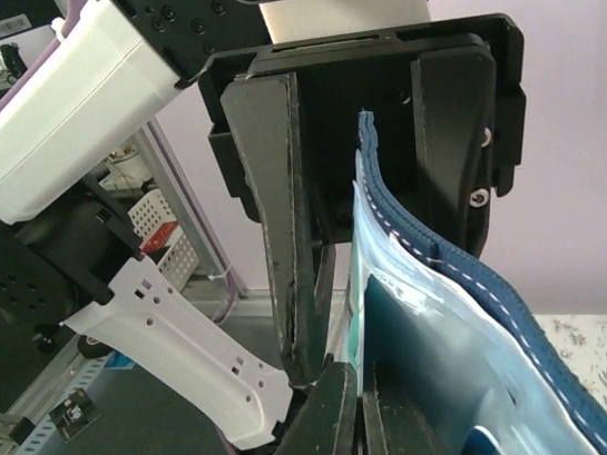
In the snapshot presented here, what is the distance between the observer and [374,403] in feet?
0.240

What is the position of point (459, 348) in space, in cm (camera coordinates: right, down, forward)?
(2.7, 2.1, 8.0)

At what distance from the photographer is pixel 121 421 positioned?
712 mm

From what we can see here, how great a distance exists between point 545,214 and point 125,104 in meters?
0.503

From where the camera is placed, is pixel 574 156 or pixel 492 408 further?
pixel 574 156

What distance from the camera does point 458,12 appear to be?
46.5 centimetres

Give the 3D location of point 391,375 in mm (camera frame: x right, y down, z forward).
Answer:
(15, 26, 82)

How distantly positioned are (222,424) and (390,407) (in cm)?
39.9

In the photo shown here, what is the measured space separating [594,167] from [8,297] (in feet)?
1.867

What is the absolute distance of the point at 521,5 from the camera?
17.40 inches

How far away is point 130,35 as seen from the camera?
0.229 m

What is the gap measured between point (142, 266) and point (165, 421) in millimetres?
380

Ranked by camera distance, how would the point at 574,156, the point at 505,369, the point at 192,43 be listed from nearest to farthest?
the point at 505,369 → the point at 192,43 → the point at 574,156

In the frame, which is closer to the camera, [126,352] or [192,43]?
[192,43]

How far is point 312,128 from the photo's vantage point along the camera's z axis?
0.145 m

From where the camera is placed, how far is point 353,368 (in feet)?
0.292

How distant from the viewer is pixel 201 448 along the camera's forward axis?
62.9cm
